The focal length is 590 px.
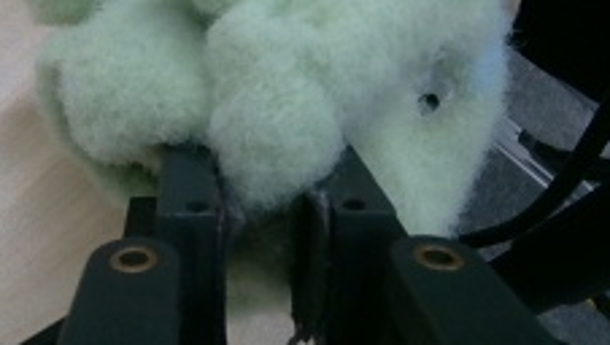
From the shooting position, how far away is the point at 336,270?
0.074 m

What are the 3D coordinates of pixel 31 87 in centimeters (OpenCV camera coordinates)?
(-6.6, -2.0, 13.2)

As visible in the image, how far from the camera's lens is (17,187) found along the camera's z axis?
122 mm

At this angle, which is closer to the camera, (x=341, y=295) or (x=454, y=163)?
(x=341, y=295)

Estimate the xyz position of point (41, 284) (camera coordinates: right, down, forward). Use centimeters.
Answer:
(-5.5, 2.4, 11.8)

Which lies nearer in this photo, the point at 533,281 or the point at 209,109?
the point at 209,109

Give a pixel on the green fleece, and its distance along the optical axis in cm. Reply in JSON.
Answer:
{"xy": [279, 71], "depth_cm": 7.7}

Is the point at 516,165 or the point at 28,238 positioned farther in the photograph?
the point at 516,165

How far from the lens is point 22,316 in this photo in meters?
0.114

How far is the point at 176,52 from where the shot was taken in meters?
0.082

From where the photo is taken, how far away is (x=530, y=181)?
1269 millimetres

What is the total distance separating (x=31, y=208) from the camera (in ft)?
0.400

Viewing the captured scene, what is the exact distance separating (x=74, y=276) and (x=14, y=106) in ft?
0.140

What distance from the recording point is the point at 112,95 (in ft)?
0.270

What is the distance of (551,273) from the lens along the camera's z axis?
450 mm

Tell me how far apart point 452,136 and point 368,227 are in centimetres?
3.9

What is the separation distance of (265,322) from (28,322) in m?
0.054
